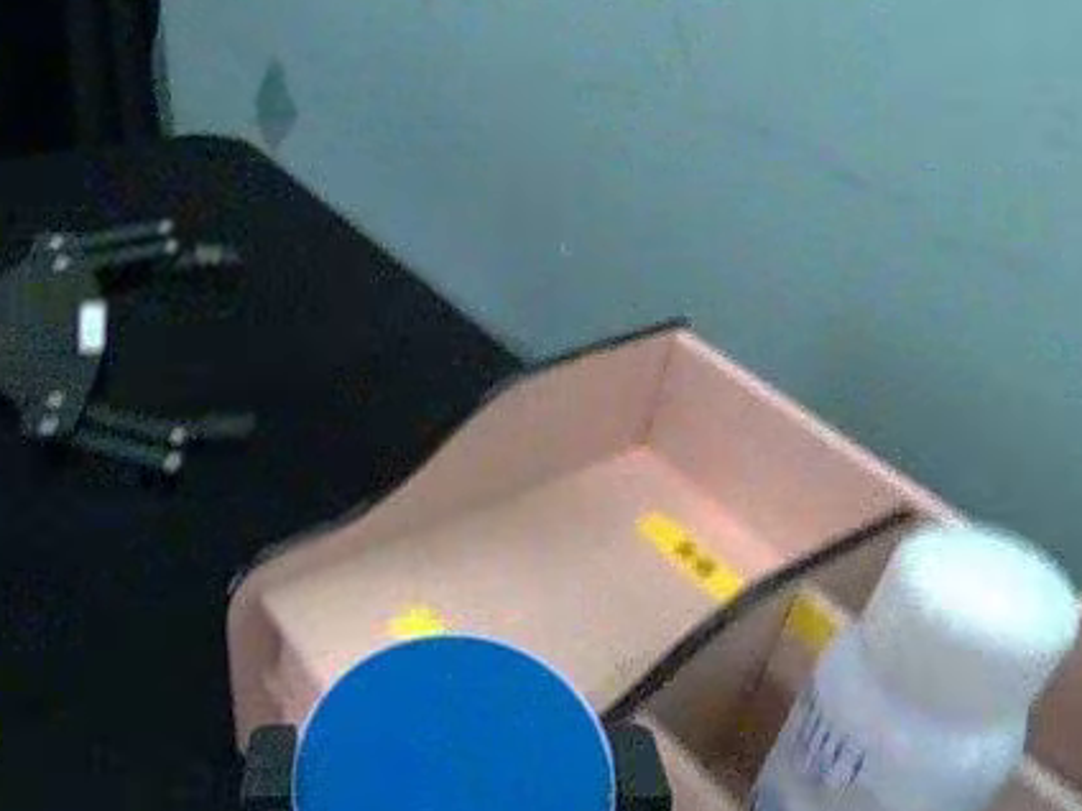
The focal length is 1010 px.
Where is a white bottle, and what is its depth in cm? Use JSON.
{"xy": [909, 715], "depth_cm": 20.7}
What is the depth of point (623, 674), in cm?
31.3
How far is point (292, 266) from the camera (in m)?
0.679
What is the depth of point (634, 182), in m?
0.498
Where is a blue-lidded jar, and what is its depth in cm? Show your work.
Position in the image: (455, 786)
Edges: (294, 789), (613, 789)
Apparent span = 613 - 294 = 319 px
Physical span ≈ 4.7 cm
Depth = focal length × physical span / apparent span = 1010 × 4.7 / 319 = 14.9 cm
